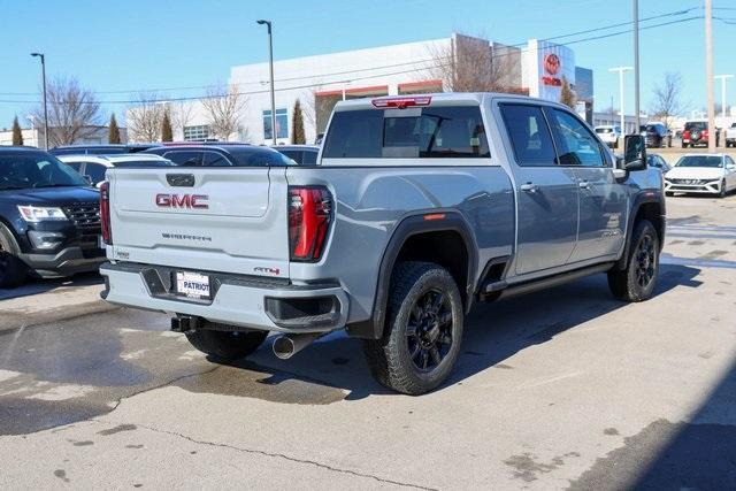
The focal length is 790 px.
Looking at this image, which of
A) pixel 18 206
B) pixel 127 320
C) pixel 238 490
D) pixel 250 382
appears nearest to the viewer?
pixel 238 490

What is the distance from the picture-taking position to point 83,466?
4.21m

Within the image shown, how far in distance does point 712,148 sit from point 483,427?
31.3m

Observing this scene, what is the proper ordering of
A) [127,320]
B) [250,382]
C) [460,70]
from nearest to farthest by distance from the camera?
[250,382], [127,320], [460,70]

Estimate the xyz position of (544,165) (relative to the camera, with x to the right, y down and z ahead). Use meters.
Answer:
(1.47, -0.67, 6.58)

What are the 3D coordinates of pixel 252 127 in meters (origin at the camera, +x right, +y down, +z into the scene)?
(-8.83, -9.05, 60.56)

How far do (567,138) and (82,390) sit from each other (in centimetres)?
458

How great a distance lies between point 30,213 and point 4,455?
222 inches

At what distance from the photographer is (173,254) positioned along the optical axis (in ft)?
16.6

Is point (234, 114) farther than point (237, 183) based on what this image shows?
Yes

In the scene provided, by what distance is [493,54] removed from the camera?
4472 centimetres

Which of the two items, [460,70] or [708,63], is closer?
[708,63]

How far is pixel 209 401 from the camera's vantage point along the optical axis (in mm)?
5289

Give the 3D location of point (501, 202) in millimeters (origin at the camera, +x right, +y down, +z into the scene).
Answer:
(990, -314, 5855)

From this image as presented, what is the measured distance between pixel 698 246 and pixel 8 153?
10.8 m

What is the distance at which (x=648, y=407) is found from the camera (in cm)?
507

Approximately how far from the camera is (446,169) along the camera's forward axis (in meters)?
5.52

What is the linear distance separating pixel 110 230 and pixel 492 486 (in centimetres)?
312

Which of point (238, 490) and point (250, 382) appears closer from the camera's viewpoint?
point (238, 490)

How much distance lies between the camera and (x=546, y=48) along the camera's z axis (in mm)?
51281

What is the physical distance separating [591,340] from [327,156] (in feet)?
9.24

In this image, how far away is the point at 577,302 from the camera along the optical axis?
847 cm

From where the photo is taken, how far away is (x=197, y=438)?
4.60 m
